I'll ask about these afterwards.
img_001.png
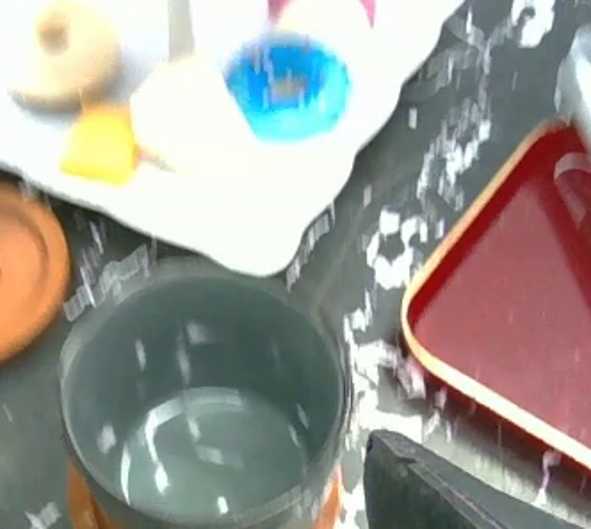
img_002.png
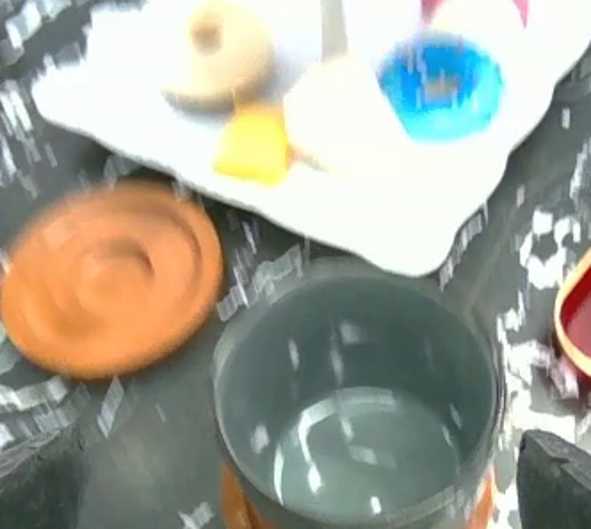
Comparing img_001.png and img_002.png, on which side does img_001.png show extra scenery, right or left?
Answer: Right.
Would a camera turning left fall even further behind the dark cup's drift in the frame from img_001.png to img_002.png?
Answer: Yes.
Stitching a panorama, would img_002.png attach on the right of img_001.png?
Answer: No.
